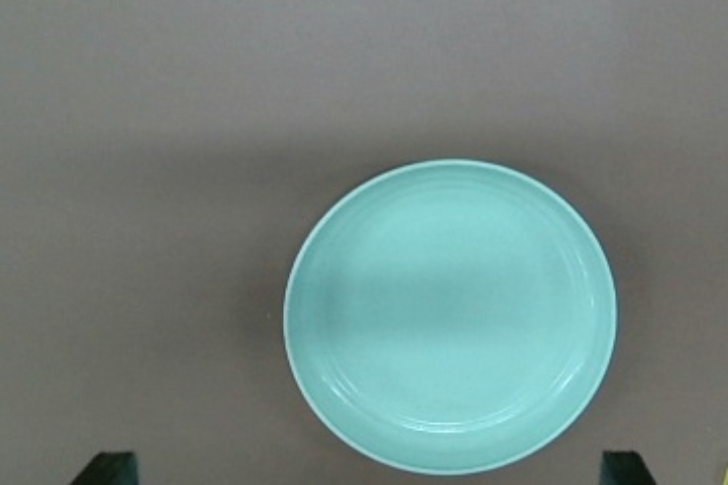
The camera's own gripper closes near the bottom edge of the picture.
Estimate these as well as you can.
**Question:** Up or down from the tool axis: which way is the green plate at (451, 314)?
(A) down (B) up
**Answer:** (A)

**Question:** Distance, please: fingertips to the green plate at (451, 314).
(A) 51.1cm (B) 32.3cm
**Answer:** (B)

